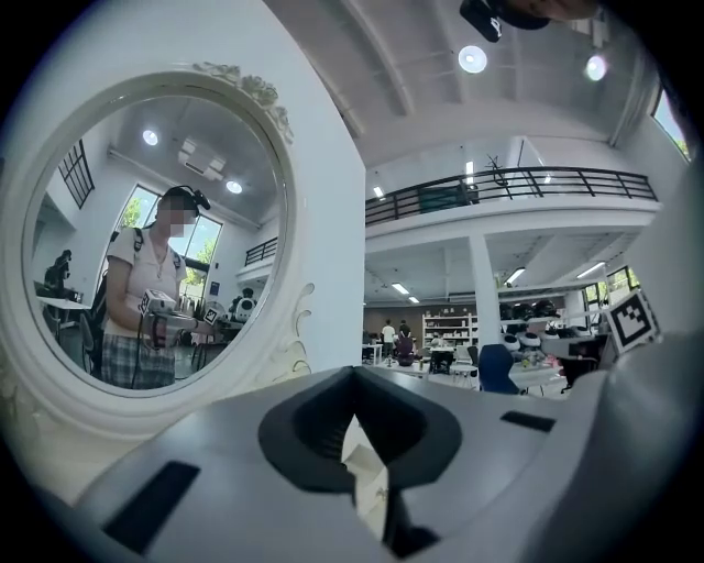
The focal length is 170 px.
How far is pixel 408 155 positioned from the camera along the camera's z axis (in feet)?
10.792

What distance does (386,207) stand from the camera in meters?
3.148

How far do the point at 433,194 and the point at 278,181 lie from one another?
3271 mm

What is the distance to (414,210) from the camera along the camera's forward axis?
9.060ft

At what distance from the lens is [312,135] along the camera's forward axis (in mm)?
428

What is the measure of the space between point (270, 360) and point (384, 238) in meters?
2.847

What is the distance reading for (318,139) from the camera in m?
0.459

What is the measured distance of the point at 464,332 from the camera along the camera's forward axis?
5.036 metres

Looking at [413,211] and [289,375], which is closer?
[289,375]

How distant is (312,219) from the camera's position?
0.421 meters

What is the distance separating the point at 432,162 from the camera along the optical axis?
328.9 cm

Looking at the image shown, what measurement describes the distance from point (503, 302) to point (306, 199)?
8.988 ft

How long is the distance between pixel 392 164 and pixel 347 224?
13.655 feet

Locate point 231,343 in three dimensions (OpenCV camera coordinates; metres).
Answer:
(-0.195, 0.099, 0.229)

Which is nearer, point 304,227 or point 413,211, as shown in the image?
point 304,227

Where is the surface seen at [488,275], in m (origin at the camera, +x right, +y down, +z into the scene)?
(1.887, -0.112, 1.864)

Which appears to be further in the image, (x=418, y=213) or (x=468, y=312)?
(x=468, y=312)
